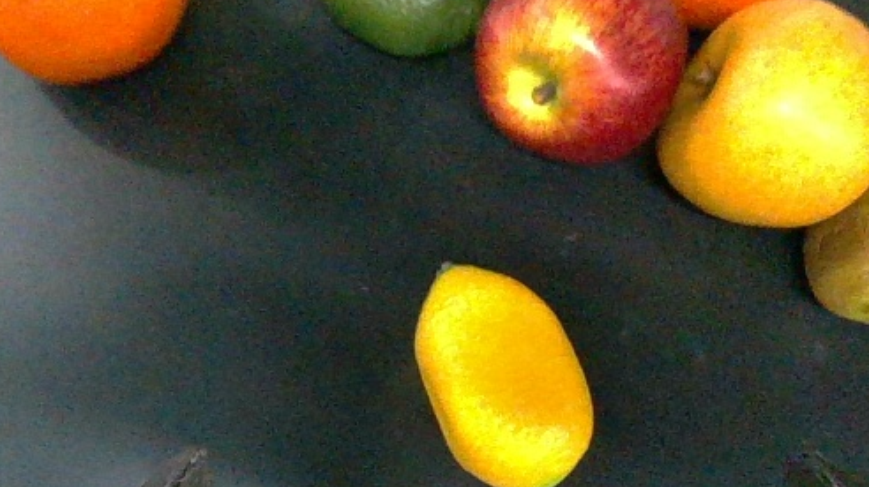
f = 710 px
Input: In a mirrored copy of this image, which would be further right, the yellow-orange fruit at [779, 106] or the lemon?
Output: the lemon
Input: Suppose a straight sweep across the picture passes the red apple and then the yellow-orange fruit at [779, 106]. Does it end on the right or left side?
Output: right
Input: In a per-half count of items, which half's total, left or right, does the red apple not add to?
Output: left
